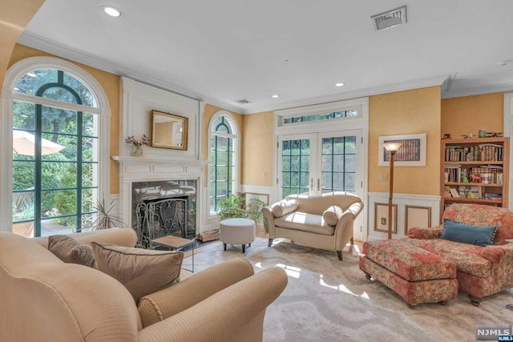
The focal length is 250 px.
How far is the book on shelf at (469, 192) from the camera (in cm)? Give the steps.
Opposite edges: (458, 191), (482, 192)
True size ≈ 36.5 cm
Size in the image = √((482 − 458)² + (192 − 191)²) = 24 px
Distance from the camera = focal length × true size ÷ size in the image = 250 × 36.5 ÷ 24 = 380.2 cm
